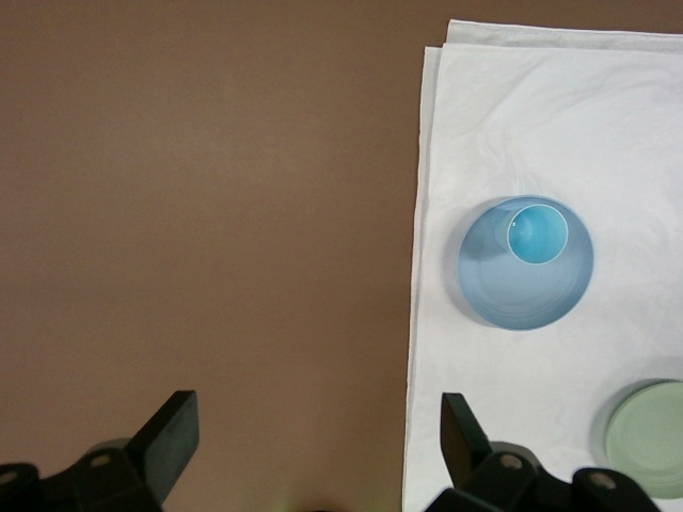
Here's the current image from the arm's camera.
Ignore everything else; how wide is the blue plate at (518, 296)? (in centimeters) 19.5 cm.
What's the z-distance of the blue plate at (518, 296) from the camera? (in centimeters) 61.9 cm.
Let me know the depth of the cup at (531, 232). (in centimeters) 58.3 cm.
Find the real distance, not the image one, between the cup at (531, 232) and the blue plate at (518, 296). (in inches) 4.0 in.
